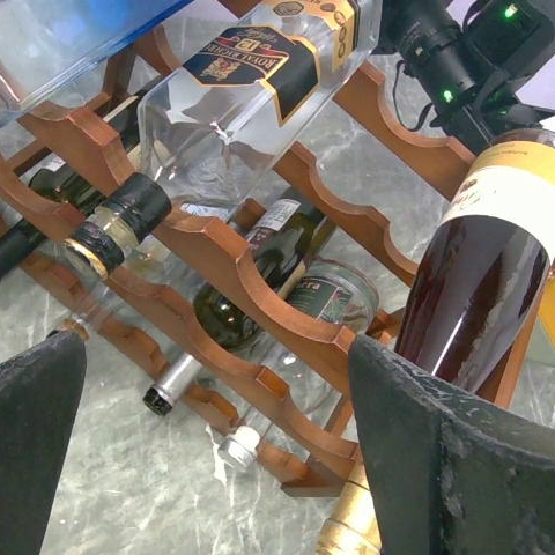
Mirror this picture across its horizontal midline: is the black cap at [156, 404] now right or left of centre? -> Left.
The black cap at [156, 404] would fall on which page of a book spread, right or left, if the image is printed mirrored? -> Right.
